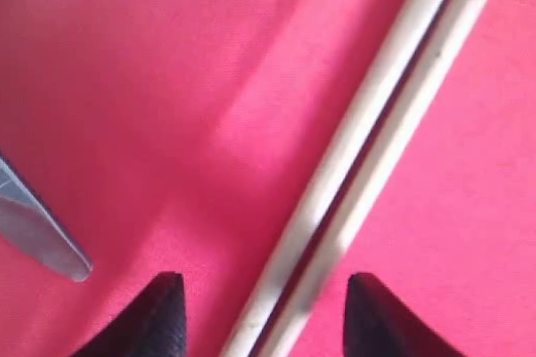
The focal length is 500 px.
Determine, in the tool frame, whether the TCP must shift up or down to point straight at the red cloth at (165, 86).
Up.
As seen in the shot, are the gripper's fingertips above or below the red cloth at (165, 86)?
Below.
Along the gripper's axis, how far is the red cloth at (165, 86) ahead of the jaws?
Around 0.021 meters.
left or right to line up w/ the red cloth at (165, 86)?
Left.
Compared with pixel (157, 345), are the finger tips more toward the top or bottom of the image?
Top.
